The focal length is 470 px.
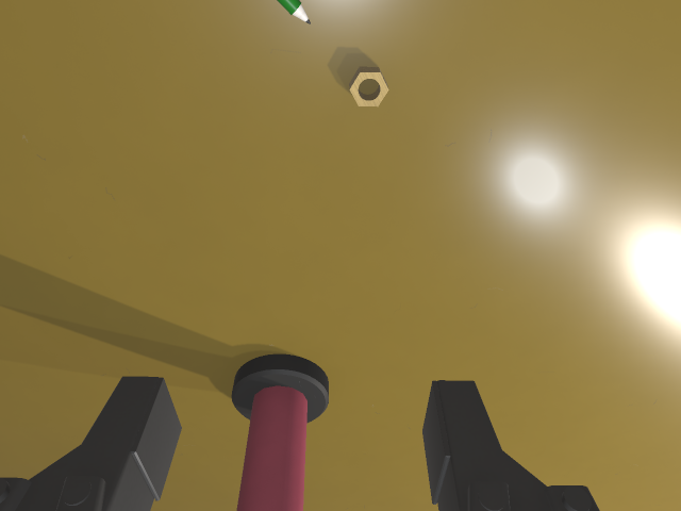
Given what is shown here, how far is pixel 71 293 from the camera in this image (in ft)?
1.208

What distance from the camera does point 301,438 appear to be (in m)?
0.390

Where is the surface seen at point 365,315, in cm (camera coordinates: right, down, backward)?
(2.1, 5.0, -39.0)

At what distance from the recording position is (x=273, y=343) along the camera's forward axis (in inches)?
16.12

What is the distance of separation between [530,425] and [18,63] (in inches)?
21.08

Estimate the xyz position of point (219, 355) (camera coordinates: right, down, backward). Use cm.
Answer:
(-10.8, 8.9, -41.8)

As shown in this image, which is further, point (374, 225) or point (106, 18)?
point (374, 225)

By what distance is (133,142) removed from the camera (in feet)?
0.952

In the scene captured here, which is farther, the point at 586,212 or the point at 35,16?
the point at 586,212

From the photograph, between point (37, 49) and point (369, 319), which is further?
point (369, 319)

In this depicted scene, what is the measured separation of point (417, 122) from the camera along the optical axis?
286 mm

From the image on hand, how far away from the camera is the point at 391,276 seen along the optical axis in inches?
14.30

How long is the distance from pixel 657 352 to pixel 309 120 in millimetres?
382

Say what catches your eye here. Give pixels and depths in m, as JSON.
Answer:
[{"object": "nut", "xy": [370, 98], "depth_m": 0.269}]

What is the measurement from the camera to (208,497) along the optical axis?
0.589m

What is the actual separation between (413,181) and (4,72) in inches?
9.79

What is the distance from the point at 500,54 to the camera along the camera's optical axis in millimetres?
262

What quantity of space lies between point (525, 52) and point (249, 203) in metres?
0.192
